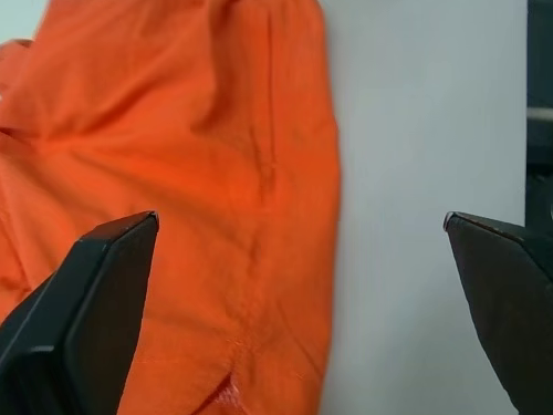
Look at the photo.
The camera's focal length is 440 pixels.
Estimate the distance between the camera and the point at x=358, y=208. Reply in plain English.

Estimated at 21.9cm.

What's the depth to the point at x=501, y=11? Reply in plain English.

That's 27.1cm.

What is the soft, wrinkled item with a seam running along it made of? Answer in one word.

Fabric

The point at x=72, y=253 — depth? Reply in plain English.

It's roughly 7.4cm from the lens.

Need depth of the spot at pixel x=174, y=193 from the camera. Reply in plain English.

Estimated at 23.4cm.

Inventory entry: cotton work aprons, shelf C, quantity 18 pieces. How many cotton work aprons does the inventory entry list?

The entry lists 18 pieces.

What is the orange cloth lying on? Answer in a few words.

On a pale, smooth surface

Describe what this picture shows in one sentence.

A bright orange piece of cloth lies on a pale, smooth surface between two dark gripper fingers.

